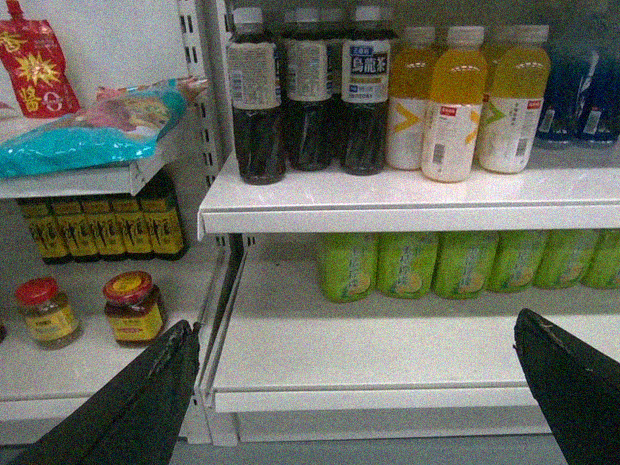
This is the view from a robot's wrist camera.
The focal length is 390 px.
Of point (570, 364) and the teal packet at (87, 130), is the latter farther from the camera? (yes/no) Yes
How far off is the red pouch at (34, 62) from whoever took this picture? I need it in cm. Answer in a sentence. The range from the camera to the red pouch at (34, 62) is 64.7 centimeters.
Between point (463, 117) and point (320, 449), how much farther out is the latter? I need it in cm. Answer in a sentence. The depth of point (320, 449) minus the depth of point (463, 117) comes out to 19.9 centimeters.
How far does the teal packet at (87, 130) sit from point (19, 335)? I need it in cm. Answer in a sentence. Between point (19, 335) and the teal packet at (87, 130), the distance is 44.2 centimeters.
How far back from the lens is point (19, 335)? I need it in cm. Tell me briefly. The camera sees point (19, 335) at a depth of 65.9 centimeters.
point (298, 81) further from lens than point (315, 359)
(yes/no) No
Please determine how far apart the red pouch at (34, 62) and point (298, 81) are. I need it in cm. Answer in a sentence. A straight line from the red pouch at (34, 62) to point (298, 81) would be 47.1 centimeters long.
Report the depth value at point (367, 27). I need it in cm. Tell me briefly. The camera is separated from point (367, 27) by 48.5 centimeters.
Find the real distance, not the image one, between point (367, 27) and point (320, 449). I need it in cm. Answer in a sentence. The actual distance between point (367, 27) and point (320, 449) is close to 66.4 centimeters.
